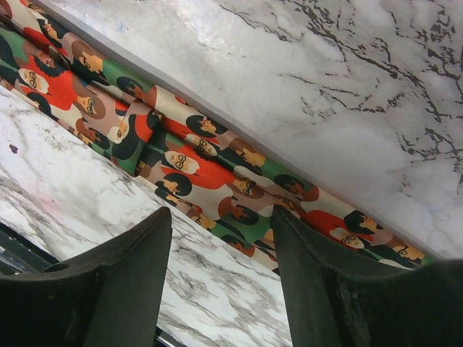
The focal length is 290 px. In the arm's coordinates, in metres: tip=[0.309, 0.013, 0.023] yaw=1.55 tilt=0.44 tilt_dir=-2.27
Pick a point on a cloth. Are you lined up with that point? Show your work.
Cloth: pixel (198, 165)
Going straight down, the gripper lands at: (221, 212)
Gap right in the picture ≈ -0.013 m
Gap up in the picture ≈ 0.024 m
Picture right, in the arm's axes = (cos(yaw), sin(yaw)) = (cos(1.55), sin(1.55)) = (0.021, 1.000)
Picture up, in the arm's axes = (-sin(yaw), cos(yaw)) = (-1.000, 0.021)
Move = gap right × picture right + gap up × picture up = -0.013 × (0.021, 1.000) + 0.024 × (-1.000, 0.021) = (-0.024, -0.012) m
New position = tip + move = (0.309, 0.013) + (-0.024, -0.012) = (0.285, 0.001) m
Length of the move = √((-0.024)² + (-0.012)²) = 0.027 m
Lined up (within 0.02 m)? 0.027 ≥ 0.02, so no
